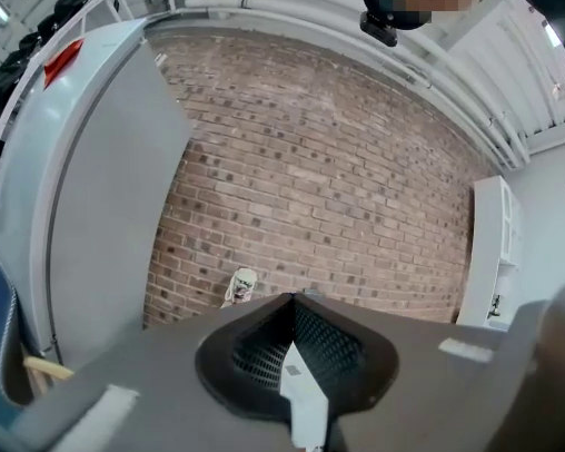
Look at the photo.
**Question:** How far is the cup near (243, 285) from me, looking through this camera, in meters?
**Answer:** 0.633 meters

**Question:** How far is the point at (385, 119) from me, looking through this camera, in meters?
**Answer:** 0.858 meters

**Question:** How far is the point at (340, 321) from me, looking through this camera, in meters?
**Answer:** 0.072 meters

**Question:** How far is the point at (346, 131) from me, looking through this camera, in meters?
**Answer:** 0.820 meters

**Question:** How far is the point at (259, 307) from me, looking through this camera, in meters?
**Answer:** 0.093 meters

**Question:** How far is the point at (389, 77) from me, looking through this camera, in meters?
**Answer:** 0.889 meters

